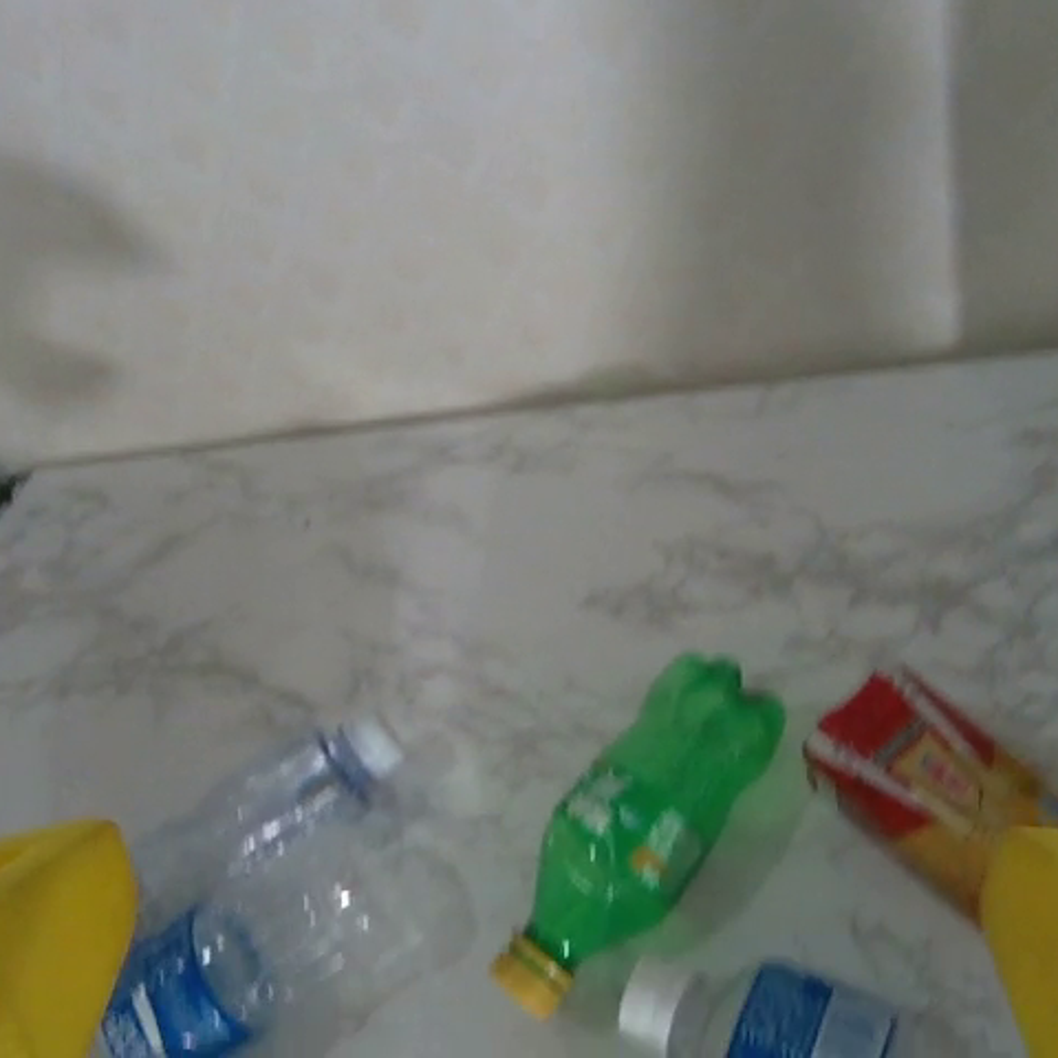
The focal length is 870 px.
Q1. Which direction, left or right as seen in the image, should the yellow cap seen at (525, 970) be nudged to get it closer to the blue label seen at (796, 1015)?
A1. right

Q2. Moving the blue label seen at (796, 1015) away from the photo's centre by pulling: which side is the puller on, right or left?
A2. right

